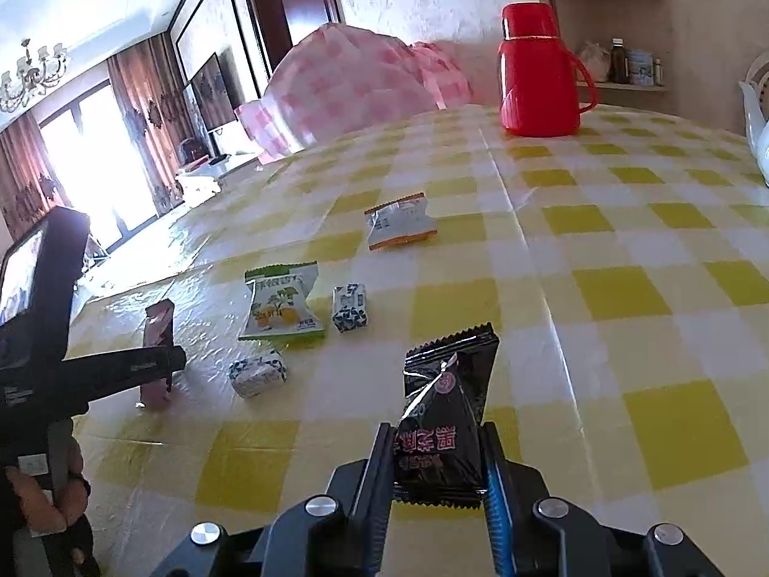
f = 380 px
### Panning which way, left or right, would be sensible if you want the red thermos jug centred in the shot?
right

### Sliding a ruler held flat across the picture from its bottom edge upward, which of the black snack packet located at 442,418 or the red thermos jug does the ruler reach first?
the black snack packet

### If the orange-edged silver packet located at 399,227 and the red thermos jug swapped places, which one would move leftward in the picture, the orange-edged silver packet located at 399,227 or the red thermos jug?
the red thermos jug

### When handing tools across in bottom-to-top image order, which of the orange-edged silver packet located at 399,227 or the red thermos jug passes over first?
the orange-edged silver packet

